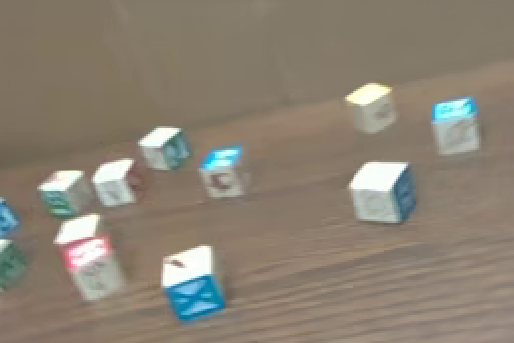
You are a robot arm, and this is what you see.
[request] Quick check: the blue-mark cube at x=192, y=269 wider than 8 cm? (Y/N)
[reply] N.
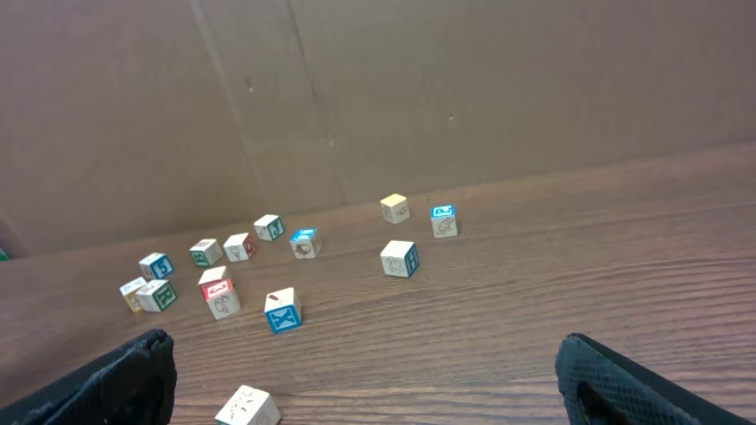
[request] Quick check: the skewed numbered cube at x=399, y=259 wider than 8 cm? (Y/N)
[reply] N.
